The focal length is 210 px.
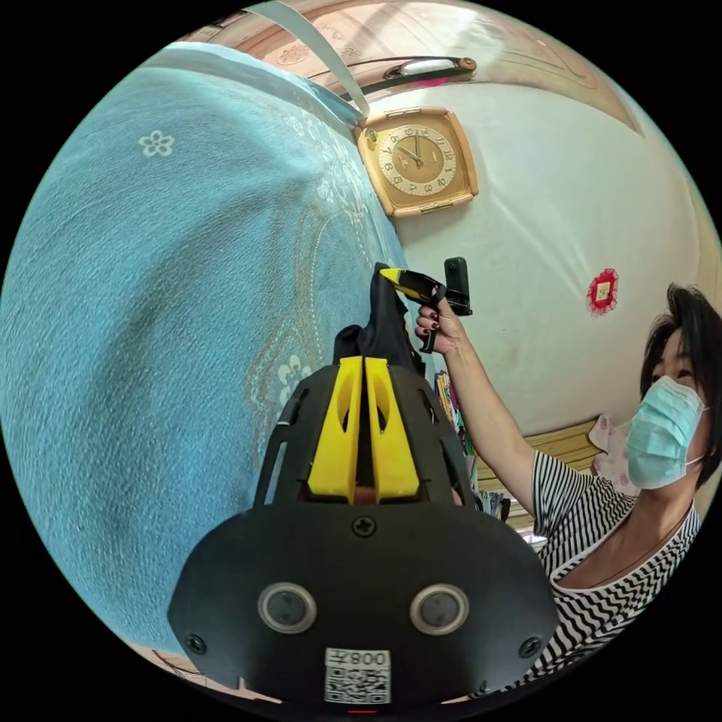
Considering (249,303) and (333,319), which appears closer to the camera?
(249,303)

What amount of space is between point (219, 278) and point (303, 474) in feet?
0.392

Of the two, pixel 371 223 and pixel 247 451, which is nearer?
pixel 247 451

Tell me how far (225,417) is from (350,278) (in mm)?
280

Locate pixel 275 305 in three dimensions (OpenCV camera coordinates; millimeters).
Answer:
(-69, -48, 152)

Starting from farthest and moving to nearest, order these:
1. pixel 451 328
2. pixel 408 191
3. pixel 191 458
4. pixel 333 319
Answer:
pixel 408 191, pixel 451 328, pixel 333 319, pixel 191 458

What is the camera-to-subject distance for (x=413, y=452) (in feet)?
0.236

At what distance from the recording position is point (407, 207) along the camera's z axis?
724mm

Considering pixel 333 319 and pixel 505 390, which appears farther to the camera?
pixel 505 390

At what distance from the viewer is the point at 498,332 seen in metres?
1.181

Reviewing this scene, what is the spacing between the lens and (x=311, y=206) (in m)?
0.228

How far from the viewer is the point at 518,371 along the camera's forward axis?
1.370 m

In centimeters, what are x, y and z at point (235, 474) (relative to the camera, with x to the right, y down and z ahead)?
(-7.2, 5.9, 9.6)

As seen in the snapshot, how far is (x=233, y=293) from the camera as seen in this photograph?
0.115m

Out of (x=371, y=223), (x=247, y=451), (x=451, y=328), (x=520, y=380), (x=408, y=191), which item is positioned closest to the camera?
(x=247, y=451)

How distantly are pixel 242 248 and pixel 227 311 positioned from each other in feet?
0.170

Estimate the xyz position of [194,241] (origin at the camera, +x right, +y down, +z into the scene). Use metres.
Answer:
(-0.098, -0.073, 0.085)

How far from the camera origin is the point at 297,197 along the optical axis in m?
0.194

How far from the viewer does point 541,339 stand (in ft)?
3.700

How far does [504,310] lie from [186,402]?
1.398 m

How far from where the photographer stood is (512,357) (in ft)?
4.235

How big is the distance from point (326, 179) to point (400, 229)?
0.741m

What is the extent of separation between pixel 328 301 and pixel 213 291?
0.150 meters
